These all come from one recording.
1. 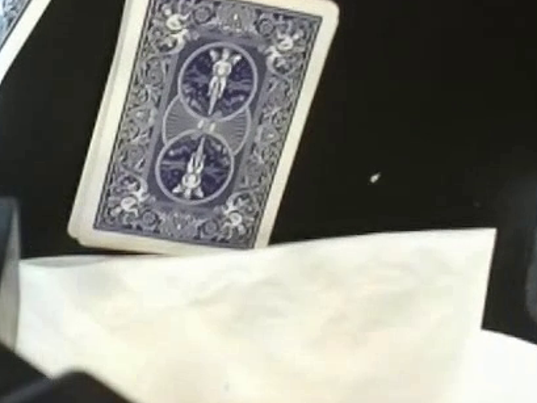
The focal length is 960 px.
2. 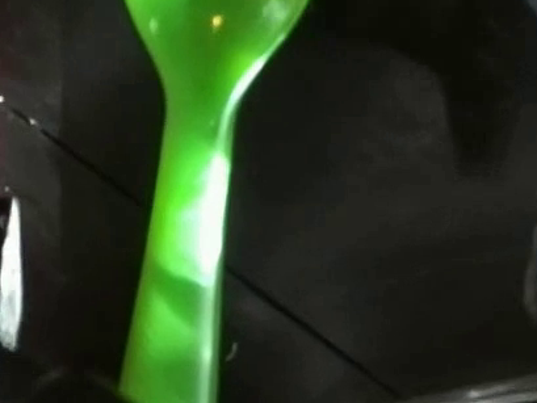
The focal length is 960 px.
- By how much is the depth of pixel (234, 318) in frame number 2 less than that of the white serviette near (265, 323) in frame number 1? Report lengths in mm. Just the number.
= 134
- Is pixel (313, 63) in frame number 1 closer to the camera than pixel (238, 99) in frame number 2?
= No
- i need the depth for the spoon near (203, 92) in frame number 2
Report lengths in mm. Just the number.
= 162
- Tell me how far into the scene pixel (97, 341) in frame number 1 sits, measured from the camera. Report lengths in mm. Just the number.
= 319
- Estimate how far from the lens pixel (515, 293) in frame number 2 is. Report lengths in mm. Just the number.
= 205
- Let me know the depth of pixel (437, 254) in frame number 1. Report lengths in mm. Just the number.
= 349
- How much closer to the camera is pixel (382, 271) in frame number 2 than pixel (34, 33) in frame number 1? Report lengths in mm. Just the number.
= 73
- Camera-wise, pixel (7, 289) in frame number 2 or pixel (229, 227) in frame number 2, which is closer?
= pixel (7, 289) in frame number 2
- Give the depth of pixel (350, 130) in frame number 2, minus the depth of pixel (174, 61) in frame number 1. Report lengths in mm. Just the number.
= -106
